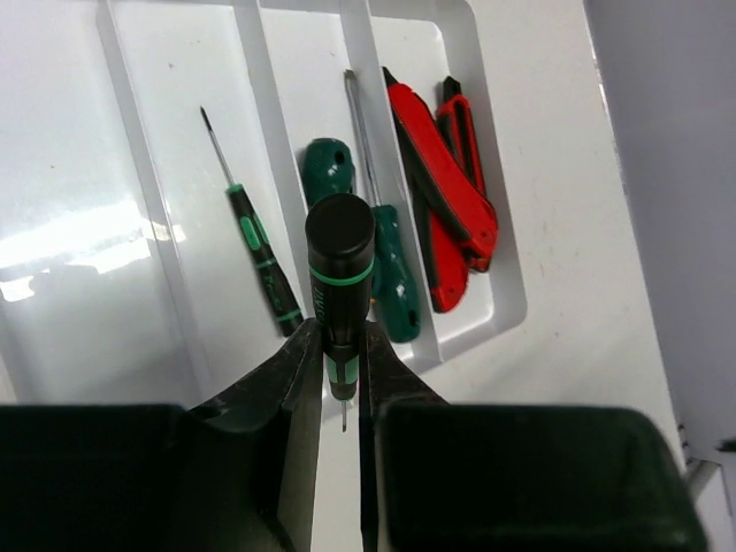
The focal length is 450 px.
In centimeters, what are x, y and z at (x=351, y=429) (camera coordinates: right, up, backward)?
(-0.6, -10.8, -32.6)

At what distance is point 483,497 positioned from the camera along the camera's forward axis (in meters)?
0.030

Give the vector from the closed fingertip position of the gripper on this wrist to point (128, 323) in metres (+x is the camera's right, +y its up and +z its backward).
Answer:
(-0.121, -0.007, -0.095)

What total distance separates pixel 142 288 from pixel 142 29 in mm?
144

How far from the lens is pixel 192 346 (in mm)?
261

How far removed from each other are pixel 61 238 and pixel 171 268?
0.181 ft

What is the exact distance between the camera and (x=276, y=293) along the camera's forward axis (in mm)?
279

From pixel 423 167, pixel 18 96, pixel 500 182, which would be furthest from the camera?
pixel 500 182

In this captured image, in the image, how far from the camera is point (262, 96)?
275 mm

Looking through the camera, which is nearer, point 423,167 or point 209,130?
point 209,130

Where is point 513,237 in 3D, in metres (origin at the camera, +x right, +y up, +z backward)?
(0.126, 0.035, -0.370)

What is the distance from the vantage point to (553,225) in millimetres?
459

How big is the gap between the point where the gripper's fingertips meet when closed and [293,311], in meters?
0.138

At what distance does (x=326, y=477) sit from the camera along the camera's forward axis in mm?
314

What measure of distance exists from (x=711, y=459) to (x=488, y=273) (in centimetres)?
54.3

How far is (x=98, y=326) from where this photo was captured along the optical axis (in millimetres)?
237

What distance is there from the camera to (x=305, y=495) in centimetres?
9.8

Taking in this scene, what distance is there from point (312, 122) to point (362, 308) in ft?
0.714

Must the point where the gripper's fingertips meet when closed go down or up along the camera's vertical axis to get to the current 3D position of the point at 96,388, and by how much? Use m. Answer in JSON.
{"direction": "down", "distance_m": 0.040}

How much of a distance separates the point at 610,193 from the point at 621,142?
0.112 meters

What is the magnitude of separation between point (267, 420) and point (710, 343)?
2.332ft

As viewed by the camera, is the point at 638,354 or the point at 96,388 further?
the point at 638,354

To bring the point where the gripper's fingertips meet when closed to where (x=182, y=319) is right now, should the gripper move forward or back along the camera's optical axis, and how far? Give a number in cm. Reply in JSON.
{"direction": "forward", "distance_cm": 10.9}

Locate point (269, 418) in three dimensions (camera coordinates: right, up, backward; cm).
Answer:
(-1.4, -2.2, -7.1)

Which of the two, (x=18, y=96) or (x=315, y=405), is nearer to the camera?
(x=315, y=405)

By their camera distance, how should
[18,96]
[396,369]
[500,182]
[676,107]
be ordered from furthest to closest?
[676,107] → [500,182] → [18,96] → [396,369]

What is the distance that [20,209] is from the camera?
0.719ft
